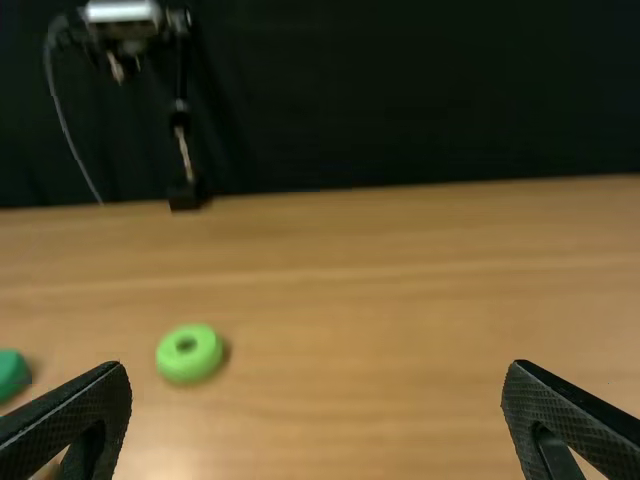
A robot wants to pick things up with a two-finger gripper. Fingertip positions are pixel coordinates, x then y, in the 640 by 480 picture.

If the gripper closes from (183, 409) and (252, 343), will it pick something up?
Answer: No

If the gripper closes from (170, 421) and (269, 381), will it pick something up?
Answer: No

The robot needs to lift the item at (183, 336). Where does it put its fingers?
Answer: [[146, 376], [234, 343]]

